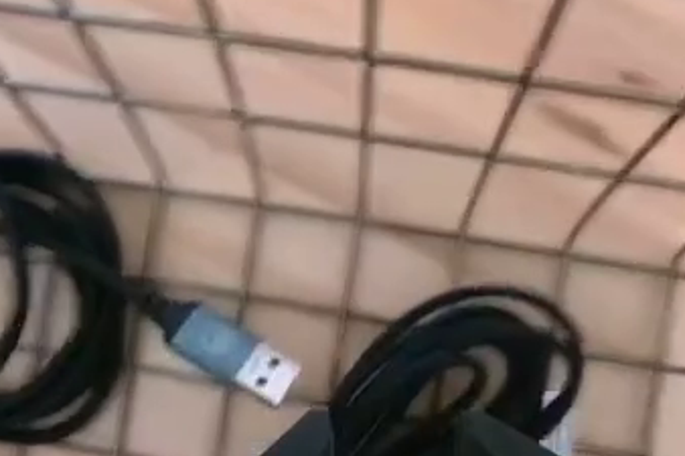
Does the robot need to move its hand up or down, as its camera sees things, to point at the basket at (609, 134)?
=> Up.
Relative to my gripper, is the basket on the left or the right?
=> Right.
